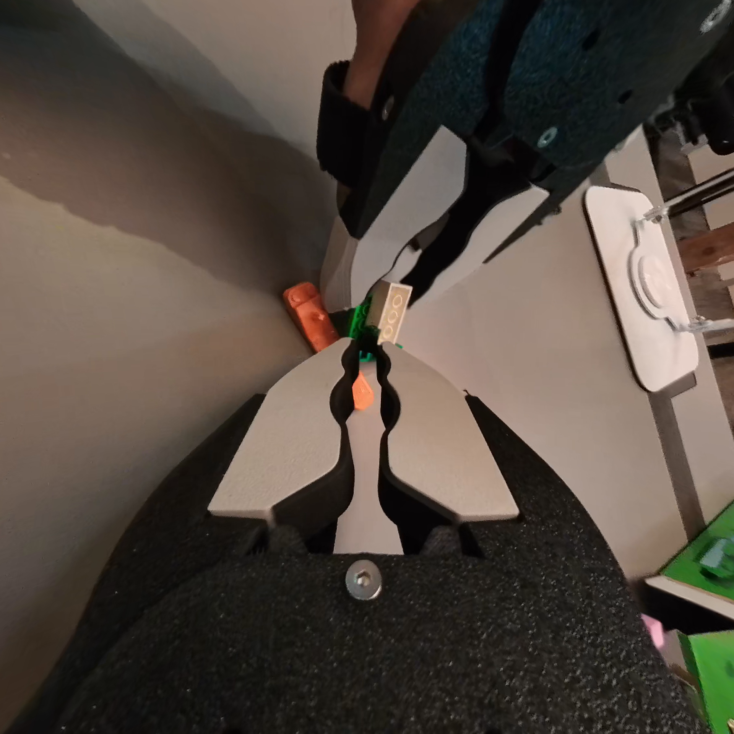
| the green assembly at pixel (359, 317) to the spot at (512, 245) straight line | 0.178m |
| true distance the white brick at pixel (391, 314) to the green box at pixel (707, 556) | 0.378m |
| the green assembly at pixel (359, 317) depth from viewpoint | 0.153m |
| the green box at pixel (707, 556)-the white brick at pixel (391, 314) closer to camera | the white brick |
